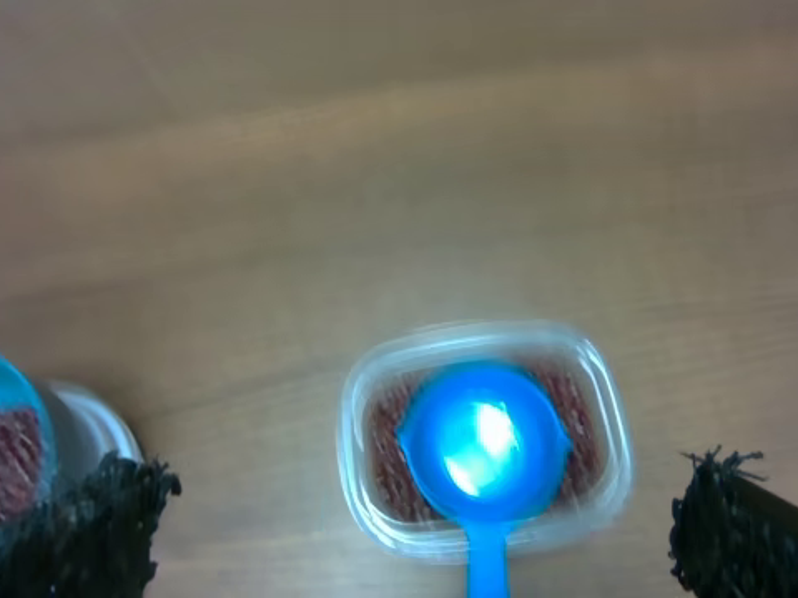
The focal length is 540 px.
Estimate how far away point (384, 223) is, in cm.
43.9
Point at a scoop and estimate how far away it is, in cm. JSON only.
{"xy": [481, 432], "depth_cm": 29.9}
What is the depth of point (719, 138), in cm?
44.9
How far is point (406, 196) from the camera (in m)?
0.45
